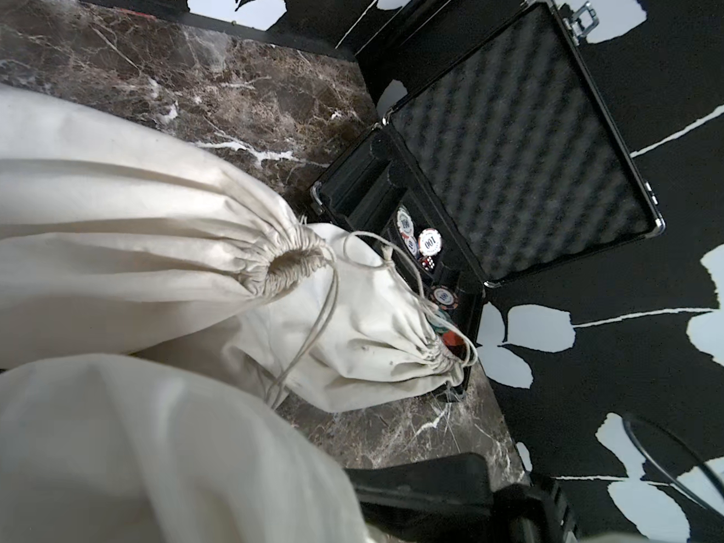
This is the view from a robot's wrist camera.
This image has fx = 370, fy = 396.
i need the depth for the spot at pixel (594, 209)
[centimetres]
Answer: Close to 53.3 centimetres.
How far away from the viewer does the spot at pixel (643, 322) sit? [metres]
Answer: I'd say 0.572 metres.
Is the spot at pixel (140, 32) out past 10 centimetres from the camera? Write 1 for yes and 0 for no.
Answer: 1
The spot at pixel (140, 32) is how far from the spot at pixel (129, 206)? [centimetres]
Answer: Just about 28.0 centimetres.
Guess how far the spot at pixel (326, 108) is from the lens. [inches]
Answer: Estimated at 19.9 inches.
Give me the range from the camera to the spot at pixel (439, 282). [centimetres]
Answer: The depth is 57.2 centimetres.
